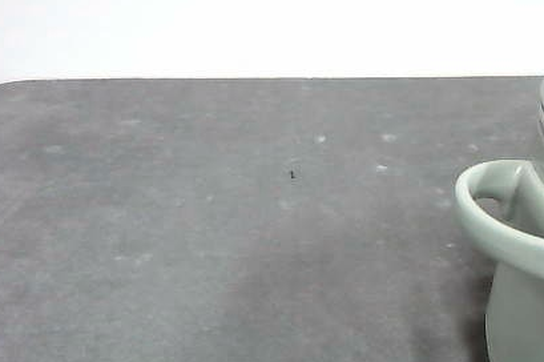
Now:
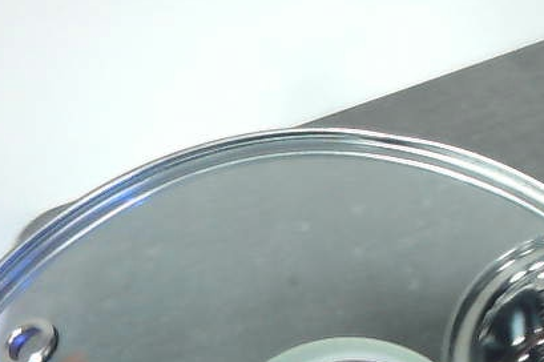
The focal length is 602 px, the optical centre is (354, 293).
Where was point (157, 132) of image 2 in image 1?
[171, 9]
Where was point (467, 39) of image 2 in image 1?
[533, 25]
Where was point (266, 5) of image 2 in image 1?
out of view
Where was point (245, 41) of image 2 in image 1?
out of view
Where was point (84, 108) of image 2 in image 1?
out of view
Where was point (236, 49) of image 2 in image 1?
out of view
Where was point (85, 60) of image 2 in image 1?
out of view
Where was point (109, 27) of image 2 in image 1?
out of view
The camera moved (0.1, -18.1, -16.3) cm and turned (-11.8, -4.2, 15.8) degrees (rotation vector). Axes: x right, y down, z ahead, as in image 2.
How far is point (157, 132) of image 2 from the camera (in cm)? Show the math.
In image 1: (171, 9)
Lens distortion: small
With the camera's turn undone = (171, 9) rotated by (11.8, 4.2, -15.8) degrees = (105, -85)
Parallax in y = -85 - 132 = -217 px
Pixels from centre = -85 - 293 = -378 px
Depth = (focal length * move down - pixels from centre * move ahead) / parallax = (602 * (-18.1) - (-378) * (-16.3)) / (-217) = (-10896.2 - 6161.4) / (-217) = -17057.6 / (-217) = 78.6 cm
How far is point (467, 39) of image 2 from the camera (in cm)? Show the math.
In image 1: (533, 25)
Lens distortion: small
With the camera's turn undone = (533, 25) rotated by (11.8, 4.2, -15.8) degrees = (498, -202)
Parallax in y = -202 - 39 = -241 px
Pixels from centre = -202 - 293 = -495 px
Depth = (focal length * move down - pixels from centre * move ahead) / parallax = (602 * (-18.1) - (-495) * (-16.3)) / (-241) = (-10896.2 - 8068.5) / (-241) = -18964.7 / (-241) = 78.7 cm
